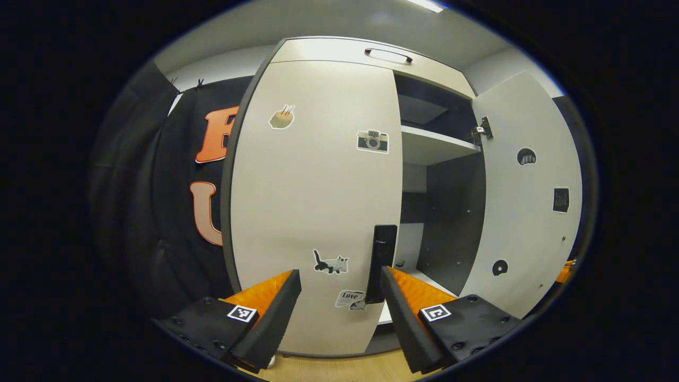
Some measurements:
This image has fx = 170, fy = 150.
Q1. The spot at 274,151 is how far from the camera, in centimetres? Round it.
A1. Around 23 centimetres

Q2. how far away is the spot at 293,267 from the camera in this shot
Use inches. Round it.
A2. Around 9 inches

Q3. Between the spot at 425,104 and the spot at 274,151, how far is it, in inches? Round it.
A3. Around 18 inches

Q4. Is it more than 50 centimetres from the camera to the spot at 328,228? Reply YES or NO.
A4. NO

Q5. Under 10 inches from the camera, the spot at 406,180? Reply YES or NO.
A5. NO

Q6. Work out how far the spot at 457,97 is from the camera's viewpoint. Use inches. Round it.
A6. Around 12 inches

